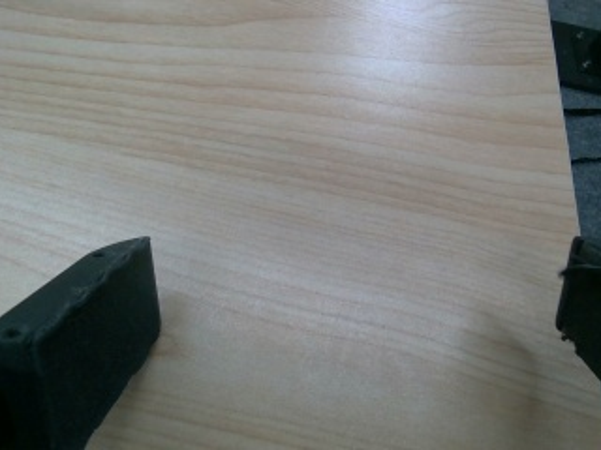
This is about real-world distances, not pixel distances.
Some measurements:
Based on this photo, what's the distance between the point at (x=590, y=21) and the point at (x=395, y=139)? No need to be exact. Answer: Roughly 167 cm in a straight line.
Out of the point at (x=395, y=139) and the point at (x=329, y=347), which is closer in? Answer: The point at (x=329, y=347), it seems.
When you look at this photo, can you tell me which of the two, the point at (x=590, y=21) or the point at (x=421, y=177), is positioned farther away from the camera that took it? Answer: That would be the point at (x=590, y=21).
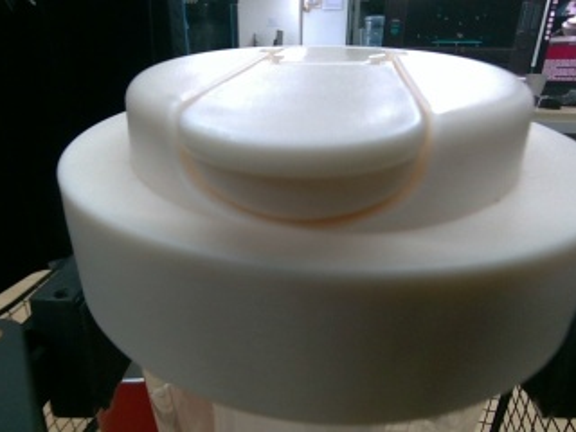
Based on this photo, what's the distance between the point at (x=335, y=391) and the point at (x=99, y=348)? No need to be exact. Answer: Roughly 5 cm in a straight line.
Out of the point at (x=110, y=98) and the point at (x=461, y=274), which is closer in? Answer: The point at (x=461, y=274), it seems.
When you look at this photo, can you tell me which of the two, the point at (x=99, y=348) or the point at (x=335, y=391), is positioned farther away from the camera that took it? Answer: That would be the point at (x=99, y=348).
